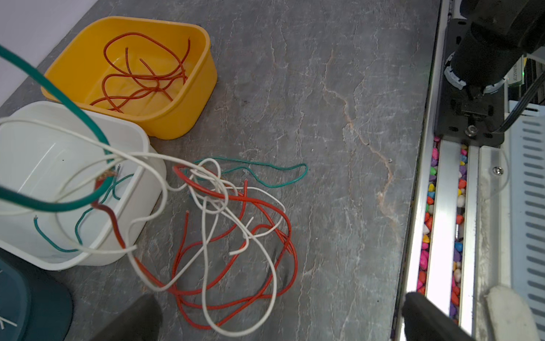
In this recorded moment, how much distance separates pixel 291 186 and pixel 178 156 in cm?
16.7

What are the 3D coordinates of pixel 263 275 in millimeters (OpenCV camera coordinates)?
(-9, 106, 268)

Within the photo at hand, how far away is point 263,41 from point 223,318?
0.386 m

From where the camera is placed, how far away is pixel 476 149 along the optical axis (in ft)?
0.940

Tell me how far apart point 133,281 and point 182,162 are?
0.143 meters

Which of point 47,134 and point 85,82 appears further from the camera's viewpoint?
point 85,82

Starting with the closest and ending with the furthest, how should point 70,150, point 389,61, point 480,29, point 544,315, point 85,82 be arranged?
point 544,315
point 480,29
point 389,61
point 70,150
point 85,82

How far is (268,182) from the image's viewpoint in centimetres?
31.1

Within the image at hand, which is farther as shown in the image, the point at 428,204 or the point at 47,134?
the point at 47,134

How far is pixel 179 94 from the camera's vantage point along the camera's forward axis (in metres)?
0.307

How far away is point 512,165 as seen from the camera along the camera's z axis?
271 millimetres

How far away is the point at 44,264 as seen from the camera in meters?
0.242

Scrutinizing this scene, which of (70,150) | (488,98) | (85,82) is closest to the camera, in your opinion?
(488,98)

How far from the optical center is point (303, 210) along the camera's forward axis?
0.951ft

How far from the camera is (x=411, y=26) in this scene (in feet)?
1.249

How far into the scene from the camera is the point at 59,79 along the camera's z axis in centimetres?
38.4

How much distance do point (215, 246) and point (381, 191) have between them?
202 mm

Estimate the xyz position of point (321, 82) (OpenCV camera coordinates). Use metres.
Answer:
(0.073, -0.121, 0.363)

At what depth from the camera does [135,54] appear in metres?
0.447

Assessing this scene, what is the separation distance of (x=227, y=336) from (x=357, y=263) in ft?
0.488

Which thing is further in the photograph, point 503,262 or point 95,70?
point 95,70

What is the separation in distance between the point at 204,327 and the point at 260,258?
3.32 inches

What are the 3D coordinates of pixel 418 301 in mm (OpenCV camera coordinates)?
(51, 43, 86)
